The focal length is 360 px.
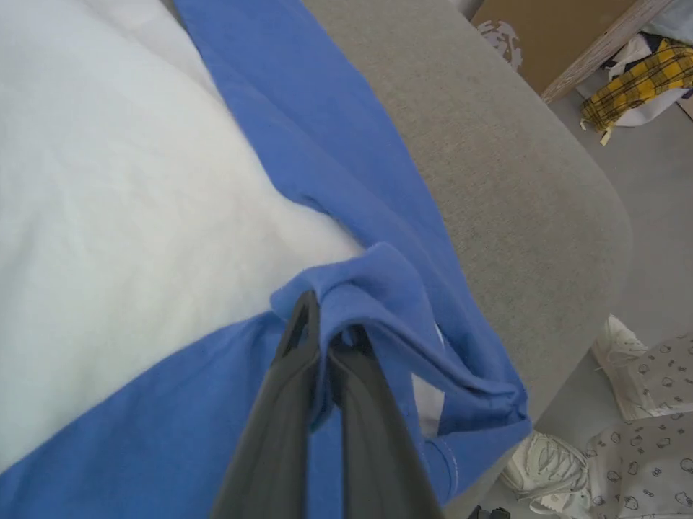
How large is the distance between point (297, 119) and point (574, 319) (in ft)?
0.865

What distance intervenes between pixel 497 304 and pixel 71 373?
9.73 inches

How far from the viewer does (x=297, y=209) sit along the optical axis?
0.660ft

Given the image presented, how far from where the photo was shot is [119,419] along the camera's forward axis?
0.451 feet

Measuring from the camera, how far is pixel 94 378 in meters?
0.140

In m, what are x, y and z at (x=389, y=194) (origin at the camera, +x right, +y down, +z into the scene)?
(0.028, -0.043, 0.239)

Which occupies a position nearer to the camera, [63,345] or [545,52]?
[63,345]

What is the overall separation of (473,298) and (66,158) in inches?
9.90

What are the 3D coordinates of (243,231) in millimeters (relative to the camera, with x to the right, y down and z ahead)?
(-54, -14, 183)

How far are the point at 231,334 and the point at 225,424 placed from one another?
0.038 metres

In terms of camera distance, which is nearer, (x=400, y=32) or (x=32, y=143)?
(x=32, y=143)

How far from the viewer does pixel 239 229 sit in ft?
0.598

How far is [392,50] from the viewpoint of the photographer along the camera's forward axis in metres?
0.328

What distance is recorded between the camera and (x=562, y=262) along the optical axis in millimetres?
302

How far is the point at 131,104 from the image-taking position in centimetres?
19.2

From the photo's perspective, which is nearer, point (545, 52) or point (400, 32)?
point (400, 32)

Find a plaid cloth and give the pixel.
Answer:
(642,79)

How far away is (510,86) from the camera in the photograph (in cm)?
39.1
